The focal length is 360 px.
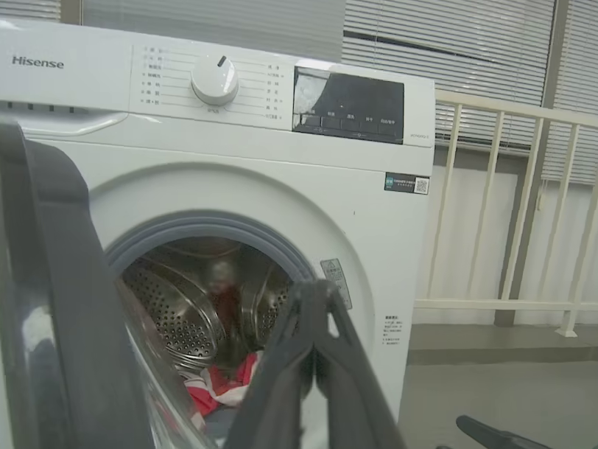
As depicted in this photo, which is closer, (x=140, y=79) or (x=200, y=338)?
(x=140, y=79)

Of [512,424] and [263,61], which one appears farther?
[512,424]

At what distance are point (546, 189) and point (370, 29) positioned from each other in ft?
3.489

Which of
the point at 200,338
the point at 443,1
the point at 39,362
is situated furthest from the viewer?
the point at 443,1

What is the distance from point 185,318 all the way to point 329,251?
50.9 centimetres

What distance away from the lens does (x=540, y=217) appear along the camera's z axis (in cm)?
163.3

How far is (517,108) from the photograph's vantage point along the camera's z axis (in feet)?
4.743

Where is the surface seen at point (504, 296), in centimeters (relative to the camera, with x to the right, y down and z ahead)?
(98.9, 34.7, 164.9)

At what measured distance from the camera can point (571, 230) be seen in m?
1.646

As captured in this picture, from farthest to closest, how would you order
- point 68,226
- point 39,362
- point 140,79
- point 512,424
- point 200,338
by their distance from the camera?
1. point 512,424
2. point 200,338
3. point 140,79
4. point 68,226
5. point 39,362

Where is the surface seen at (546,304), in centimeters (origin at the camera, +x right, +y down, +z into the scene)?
(120.2, 38.5, 164.4)

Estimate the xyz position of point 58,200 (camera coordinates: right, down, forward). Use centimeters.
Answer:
(-10.3, -1.0, 15.7)

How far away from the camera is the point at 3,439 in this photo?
447mm

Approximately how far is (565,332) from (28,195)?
2147mm

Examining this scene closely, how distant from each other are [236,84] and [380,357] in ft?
1.380

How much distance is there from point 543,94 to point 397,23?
2.455 ft

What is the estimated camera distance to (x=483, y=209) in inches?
62.66

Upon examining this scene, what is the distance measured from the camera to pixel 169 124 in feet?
1.473

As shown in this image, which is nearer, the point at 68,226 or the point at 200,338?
the point at 68,226

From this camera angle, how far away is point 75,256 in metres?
0.137

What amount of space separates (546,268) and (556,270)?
89mm

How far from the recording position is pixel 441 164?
5.151ft

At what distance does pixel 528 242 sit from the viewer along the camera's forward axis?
5.342 ft
